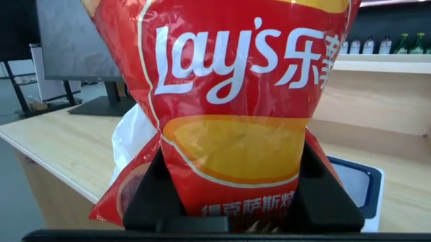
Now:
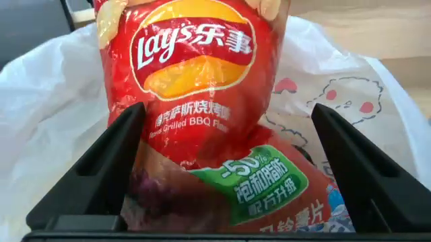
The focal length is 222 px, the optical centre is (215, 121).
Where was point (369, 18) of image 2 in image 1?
[360, 99]
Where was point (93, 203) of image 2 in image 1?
on the gripper
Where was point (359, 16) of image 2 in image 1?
[353, 96]
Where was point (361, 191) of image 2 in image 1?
on the gripper
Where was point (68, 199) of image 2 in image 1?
on the gripper
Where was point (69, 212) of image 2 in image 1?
on the gripper
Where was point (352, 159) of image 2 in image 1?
on the gripper
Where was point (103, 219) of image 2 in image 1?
on the gripper
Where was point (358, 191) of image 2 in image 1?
on the gripper
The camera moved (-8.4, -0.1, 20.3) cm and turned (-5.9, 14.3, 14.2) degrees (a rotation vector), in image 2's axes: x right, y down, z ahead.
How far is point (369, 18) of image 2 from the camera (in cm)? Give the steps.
Same point in image 1: (360, 99)
Lens distortion: small
With the camera's turn undone = (360, 99) rotated by (5.9, -14.3, -14.2) degrees = (282, 54)
Disparity in x = 282 - 369 = -87 px
Pixels from centre = 282 - 215 = 67 px
Depth = (focal length * move right - pixels from centre * move ahead) / disparity = (222 * (-8.4) - 67 * 20.3) / (-87) = (-1864.8 - 1360.1) / (-87) = -3224.9 / (-87) = 37.1 cm
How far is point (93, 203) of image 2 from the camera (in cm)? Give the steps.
Same point in image 1: it moves with the camera, so can't triangulate
Depth by eye ≈ 6.7 cm
